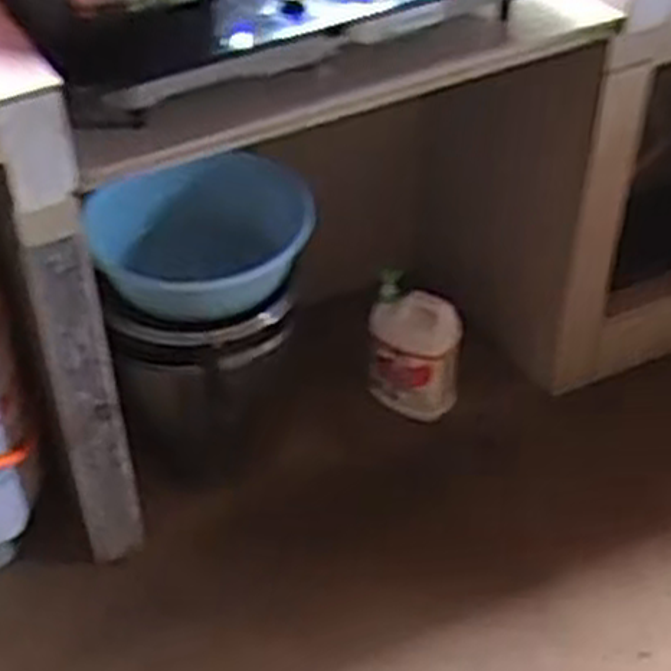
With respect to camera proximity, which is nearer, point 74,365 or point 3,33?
point 3,33

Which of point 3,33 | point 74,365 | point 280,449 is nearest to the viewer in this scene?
point 3,33

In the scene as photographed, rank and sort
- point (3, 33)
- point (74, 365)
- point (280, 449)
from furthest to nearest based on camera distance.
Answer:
point (280, 449) > point (74, 365) > point (3, 33)

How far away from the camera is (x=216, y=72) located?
53.41 inches

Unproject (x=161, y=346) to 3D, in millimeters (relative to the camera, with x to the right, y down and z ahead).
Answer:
(-267, 17, 1687)

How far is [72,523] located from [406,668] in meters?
0.605

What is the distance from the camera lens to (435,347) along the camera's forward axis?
6.626ft

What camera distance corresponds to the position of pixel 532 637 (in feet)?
5.552

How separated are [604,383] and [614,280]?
220 mm

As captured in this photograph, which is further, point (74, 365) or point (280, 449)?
point (280, 449)

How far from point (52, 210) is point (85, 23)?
0.335 metres

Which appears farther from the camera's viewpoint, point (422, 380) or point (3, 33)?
point (422, 380)

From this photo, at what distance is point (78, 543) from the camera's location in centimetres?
184.0

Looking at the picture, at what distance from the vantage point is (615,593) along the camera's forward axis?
5.816ft

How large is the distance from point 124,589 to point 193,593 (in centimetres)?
12.6

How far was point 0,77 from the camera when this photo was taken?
128.8 cm

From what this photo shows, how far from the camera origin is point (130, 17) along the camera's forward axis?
4.946 ft

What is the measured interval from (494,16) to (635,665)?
95.7cm

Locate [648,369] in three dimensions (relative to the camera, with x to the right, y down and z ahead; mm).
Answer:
(627, 75, 2306)

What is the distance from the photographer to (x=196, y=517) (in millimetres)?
1822

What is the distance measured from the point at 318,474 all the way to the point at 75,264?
0.723 m

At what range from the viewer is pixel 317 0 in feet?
4.812

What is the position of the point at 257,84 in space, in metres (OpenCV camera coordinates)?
(-0.100, -0.308, 1.415)
